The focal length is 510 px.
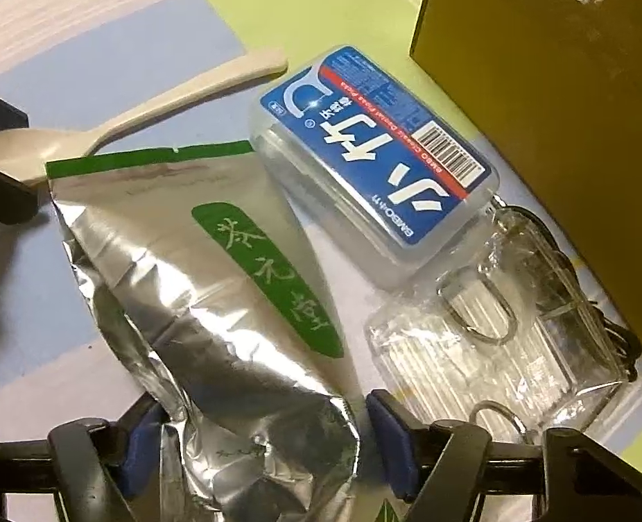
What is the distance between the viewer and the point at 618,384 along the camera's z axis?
0.543 ft

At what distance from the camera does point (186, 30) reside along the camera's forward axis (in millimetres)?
204

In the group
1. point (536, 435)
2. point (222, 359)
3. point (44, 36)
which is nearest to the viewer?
point (222, 359)

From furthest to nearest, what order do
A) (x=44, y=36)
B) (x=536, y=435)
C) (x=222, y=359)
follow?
(x=44, y=36), (x=536, y=435), (x=222, y=359)

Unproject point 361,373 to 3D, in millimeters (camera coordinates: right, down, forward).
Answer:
(13, 35, 159)

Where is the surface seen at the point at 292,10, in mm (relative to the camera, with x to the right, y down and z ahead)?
(-11, -112, 214)

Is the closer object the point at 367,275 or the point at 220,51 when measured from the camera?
the point at 367,275

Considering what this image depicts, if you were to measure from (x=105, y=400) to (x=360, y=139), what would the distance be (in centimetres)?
11.3

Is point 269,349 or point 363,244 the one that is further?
point 363,244

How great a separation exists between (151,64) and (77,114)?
0.122 feet

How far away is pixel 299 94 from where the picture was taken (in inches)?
6.32

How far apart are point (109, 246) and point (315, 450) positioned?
0.062 m

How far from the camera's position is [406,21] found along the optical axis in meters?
0.220

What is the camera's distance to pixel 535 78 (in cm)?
15.8

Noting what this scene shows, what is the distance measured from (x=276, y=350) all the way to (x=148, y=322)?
0.090 ft

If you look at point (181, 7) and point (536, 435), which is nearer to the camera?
point (536, 435)

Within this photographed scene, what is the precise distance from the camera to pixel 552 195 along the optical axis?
7.13 inches

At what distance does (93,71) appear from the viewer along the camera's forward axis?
0.191 metres

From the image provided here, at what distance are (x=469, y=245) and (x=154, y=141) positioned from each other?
117 millimetres

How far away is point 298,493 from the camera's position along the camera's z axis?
0.106 meters

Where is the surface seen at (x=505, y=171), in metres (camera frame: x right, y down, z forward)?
(0.073, -0.035, 0.194)

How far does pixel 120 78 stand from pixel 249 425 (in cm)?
15.3

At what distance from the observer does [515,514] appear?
0.442ft
